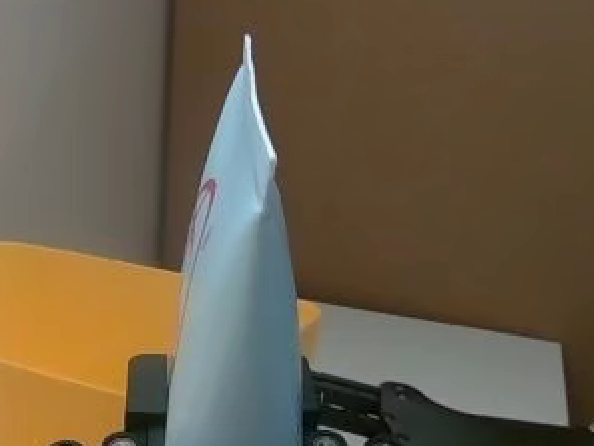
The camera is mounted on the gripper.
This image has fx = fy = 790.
Query: Say the depth of the surface at (95, 244). Answer in mm. Number only.
Result: 876
Query: Say the depth of the surface at (428, 316). Answer in mm. Number only.
Result: 900
Query: Say the depth of the surface at (7, 117). Answer in mm. Number only.
Result: 691
Query: Say the depth of the surface at (91, 356). Answer in mm. Number only.
Result: 616
